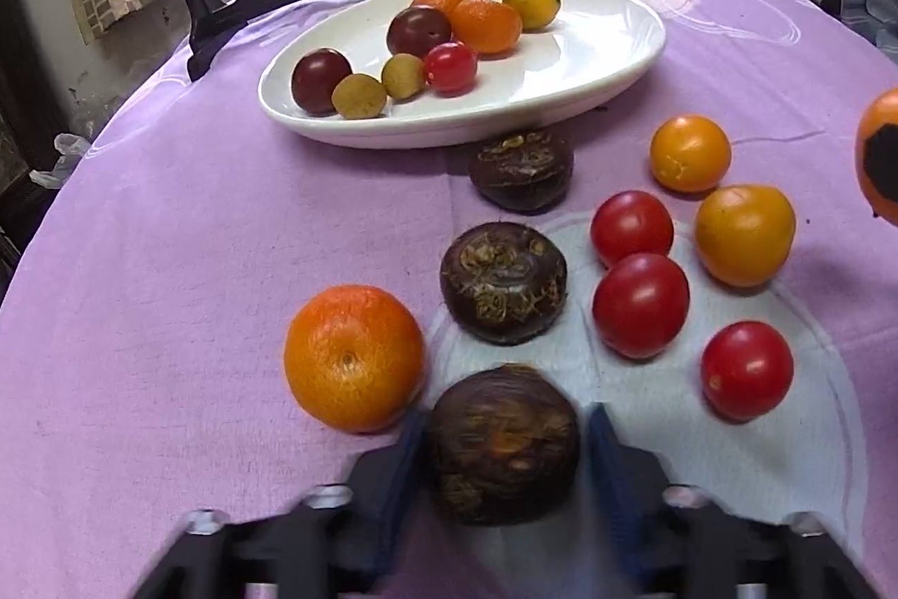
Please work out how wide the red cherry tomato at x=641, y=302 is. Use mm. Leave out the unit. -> 28
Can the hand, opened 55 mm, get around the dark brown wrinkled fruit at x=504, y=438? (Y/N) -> Y
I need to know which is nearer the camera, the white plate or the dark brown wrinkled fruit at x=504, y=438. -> dark brown wrinkled fruit
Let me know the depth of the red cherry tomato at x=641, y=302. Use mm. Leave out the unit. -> 118
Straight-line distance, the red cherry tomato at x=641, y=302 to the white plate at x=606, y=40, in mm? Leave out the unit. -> 222
